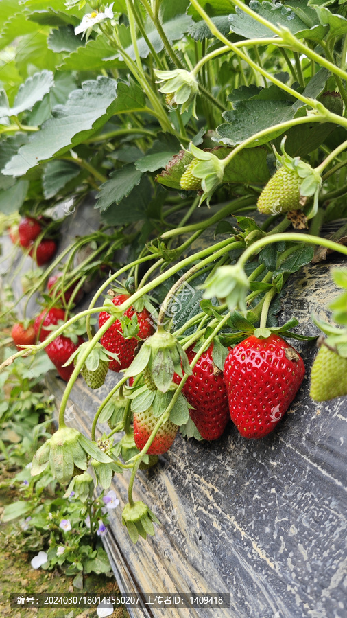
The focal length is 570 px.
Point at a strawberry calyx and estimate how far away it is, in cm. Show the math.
Pixel: (258, 332)
Opposite edges: (219, 333), (316, 336)
Apparent size = √((316 - 219)² + (336 - 333)²) = 97 px
Physical size ≈ 4.4 cm
Depth = focal length × physical size / apparent size = 570 × 4.4 / 97 = 25.9 cm
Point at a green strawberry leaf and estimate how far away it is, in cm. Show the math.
Pixel: (254, 121)
Opposite edges: (218, 133), (292, 108)
Apparent size = √((292 - 218)² + (133 - 108)²) = 78 px
Physical size ≈ 4.0 cm
Depth = focal length × physical size / apparent size = 570 × 4.0 / 78 = 29.2 cm
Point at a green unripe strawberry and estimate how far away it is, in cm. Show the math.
Pixel: (280, 193)
Opposite edges: (265, 213), (296, 173)
Apparent size = √((296 - 265)² + (213 - 173)²) = 51 px
Physical size ≈ 2.2 cm
Depth = focal length × physical size / apparent size = 570 × 2.2 / 51 = 24.6 cm
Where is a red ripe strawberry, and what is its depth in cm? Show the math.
Pixel: (261, 382)
Opposite edges: (249, 437), (273, 334)
Apparent size = √((273 - 249)² + (437 - 334)²) = 106 px
Physical size ≈ 4.7 cm
Depth = focal length × physical size / apparent size = 570 × 4.7 / 106 = 25.3 cm
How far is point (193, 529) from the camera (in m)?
0.285
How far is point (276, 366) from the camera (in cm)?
25.1
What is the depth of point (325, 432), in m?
0.247
